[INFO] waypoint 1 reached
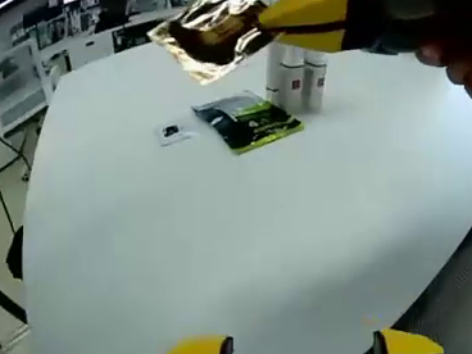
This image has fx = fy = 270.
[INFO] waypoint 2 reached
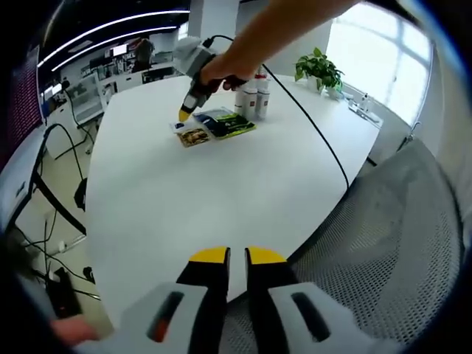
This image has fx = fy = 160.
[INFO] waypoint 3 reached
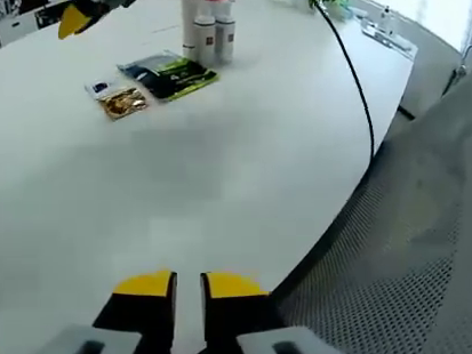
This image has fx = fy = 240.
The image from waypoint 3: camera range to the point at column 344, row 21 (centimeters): 98.2
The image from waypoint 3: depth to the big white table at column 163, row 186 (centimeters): 22.8
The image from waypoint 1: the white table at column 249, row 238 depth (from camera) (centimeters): 24.5
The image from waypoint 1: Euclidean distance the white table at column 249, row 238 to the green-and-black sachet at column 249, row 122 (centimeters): 19.6
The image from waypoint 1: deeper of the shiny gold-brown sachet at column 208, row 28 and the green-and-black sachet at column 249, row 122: green-and-black sachet
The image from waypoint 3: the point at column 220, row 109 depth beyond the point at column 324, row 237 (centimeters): 9.3
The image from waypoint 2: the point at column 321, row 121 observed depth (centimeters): 50.6
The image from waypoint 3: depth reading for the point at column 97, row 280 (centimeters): 16.0
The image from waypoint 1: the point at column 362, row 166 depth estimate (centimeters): 31.2
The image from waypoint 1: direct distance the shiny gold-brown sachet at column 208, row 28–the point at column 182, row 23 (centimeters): 1.7
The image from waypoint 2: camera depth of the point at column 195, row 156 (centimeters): 28.9
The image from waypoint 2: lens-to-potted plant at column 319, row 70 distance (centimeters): 80.5
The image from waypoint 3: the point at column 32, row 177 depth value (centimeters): 20.4
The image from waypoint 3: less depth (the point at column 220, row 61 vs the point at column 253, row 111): point at column 253, row 111
